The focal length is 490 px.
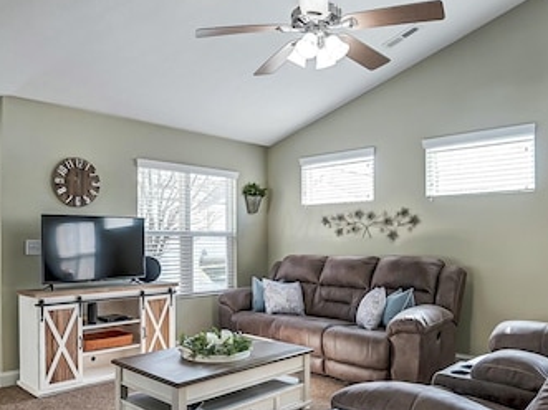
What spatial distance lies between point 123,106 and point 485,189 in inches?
137

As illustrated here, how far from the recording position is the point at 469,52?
15.5 ft

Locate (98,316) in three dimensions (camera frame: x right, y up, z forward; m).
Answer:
(-1.63, -1.04, 4.46)

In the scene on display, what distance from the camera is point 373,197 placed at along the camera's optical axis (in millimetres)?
5319

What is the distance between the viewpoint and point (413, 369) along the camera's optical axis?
3.76 metres

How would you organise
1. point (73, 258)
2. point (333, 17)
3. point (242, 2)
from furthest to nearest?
point (73, 258) > point (242, 2) > point (333, 17)

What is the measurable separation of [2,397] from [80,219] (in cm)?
157

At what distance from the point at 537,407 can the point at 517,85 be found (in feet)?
11.5

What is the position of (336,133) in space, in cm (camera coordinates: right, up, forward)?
(71, 82, 569)

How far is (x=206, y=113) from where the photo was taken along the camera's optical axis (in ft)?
16.9

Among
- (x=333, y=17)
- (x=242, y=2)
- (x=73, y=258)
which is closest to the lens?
(x=333, y=17)

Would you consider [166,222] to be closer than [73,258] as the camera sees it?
No

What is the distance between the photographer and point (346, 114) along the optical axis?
18.4ft

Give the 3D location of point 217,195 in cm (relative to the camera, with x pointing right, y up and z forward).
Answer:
(-68, 10, 588)

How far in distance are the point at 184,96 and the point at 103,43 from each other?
1.13m

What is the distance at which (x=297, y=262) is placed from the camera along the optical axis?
5.43 metres

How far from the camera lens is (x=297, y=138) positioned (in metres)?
6.12

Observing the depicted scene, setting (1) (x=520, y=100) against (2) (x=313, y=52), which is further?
(1) (x=520, y=100)

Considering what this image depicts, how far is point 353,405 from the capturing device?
6.37 ft

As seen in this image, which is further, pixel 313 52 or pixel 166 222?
pixel 166 222

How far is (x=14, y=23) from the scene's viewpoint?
328 centimetres

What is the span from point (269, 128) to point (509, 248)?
2.89 m

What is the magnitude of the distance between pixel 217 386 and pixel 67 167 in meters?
2.66
